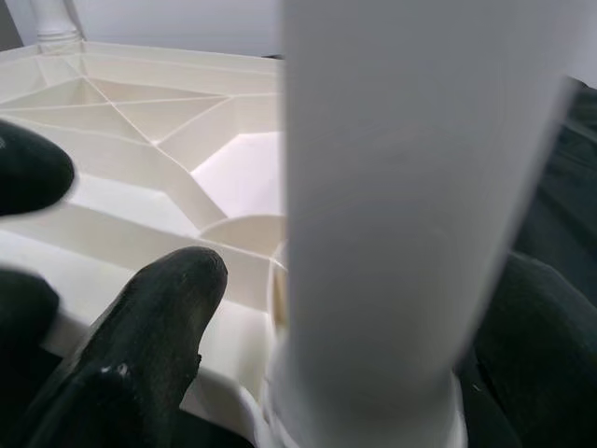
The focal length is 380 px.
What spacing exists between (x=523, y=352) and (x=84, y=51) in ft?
1.864

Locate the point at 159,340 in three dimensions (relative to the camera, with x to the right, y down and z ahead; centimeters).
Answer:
(-2.3, 2.0, 6.3)

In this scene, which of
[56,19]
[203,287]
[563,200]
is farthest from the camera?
[56,19]

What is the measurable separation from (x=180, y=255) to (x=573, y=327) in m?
0.077

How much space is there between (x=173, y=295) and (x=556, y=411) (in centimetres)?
6.9

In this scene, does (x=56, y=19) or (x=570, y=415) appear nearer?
(x=570, y=415)

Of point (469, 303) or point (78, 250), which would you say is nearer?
point (469, 303)

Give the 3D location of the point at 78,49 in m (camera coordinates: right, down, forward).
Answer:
(-0.283, -0.220, 0.481)

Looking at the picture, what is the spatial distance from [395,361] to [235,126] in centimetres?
29.4

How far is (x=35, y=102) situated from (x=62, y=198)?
31.9 centimetres

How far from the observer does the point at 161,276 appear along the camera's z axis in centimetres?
7.4

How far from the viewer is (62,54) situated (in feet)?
1.536

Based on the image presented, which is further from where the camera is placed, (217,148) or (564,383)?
(217,148)

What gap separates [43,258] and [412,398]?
6.45 inches

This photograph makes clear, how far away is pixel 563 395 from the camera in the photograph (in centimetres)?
6.2

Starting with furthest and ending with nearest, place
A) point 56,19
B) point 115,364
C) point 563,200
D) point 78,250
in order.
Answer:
point 56,19
point 563,200
point 78,250
point 115,364

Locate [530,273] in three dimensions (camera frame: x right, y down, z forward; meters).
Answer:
(0.044, 0.010, 0.071)

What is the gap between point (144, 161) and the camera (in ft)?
0.774

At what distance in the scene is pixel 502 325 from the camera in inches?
2.78

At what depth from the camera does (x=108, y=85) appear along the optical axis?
14.96 inches

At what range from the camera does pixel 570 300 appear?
0.218 feet

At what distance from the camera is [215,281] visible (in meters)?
0.089

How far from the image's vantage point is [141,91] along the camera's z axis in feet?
1.198
